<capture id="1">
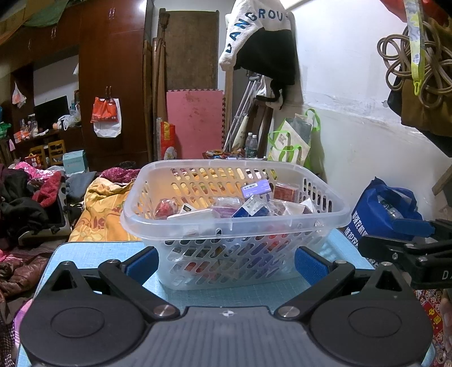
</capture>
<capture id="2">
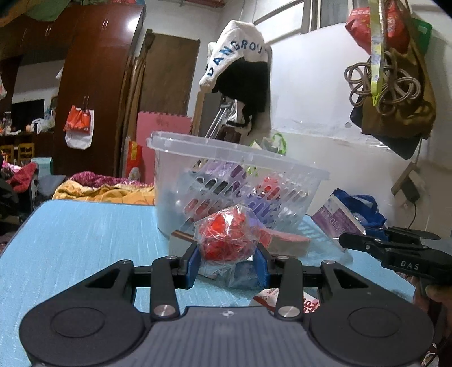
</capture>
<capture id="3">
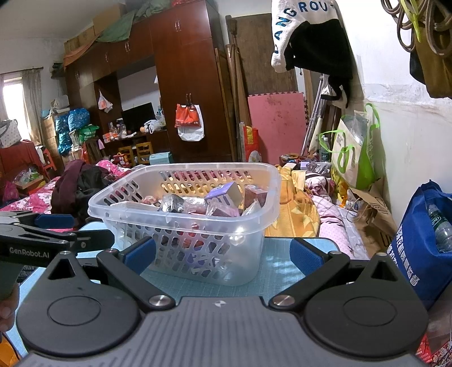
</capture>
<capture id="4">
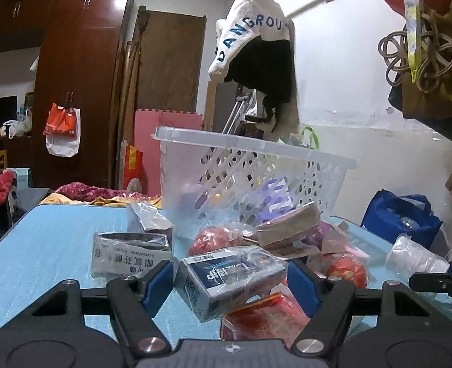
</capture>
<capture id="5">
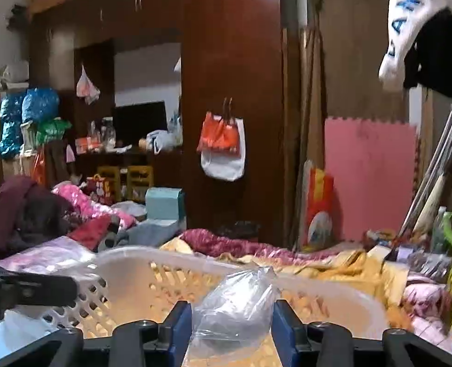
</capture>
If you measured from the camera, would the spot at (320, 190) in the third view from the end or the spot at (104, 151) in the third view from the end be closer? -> the spot at (320, 190) in the third view from the end
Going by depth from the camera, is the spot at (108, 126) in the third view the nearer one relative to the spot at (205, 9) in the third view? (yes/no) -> no
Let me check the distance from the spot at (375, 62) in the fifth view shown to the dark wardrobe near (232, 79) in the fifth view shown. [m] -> 1.163 metres
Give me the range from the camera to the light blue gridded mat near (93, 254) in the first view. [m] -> 0.304 metres
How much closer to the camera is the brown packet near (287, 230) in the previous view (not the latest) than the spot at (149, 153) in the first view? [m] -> 2.054 metres
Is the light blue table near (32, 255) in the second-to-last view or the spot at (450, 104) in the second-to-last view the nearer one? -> the light blue table near (32, 255) in the second-to-last view
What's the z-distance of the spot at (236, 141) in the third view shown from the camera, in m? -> 2.587 metres
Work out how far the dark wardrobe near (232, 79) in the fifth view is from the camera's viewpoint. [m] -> 2.414 metres
